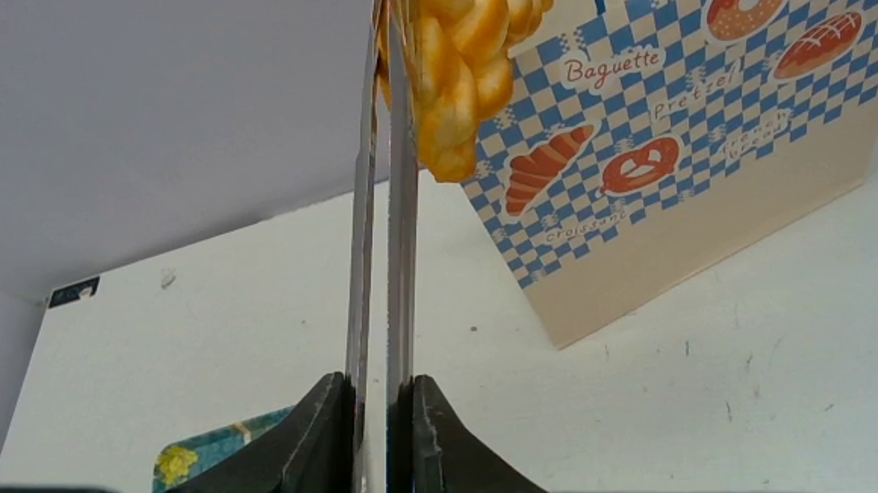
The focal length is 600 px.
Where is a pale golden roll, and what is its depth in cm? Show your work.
Position in the image: (480, 34)
Endpoints: (467, 13), (504, 37)
Size in the image = sqrt((504 - 467)^2 + (37 - 13)^2) = 44 px
Real size ≈ 1.4 cm
Distance = focal length * real size / size in the image = 600 * 1.4 / 44 = 19.1 cm
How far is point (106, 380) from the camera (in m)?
0.80
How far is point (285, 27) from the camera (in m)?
0.56
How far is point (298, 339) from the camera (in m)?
0.68
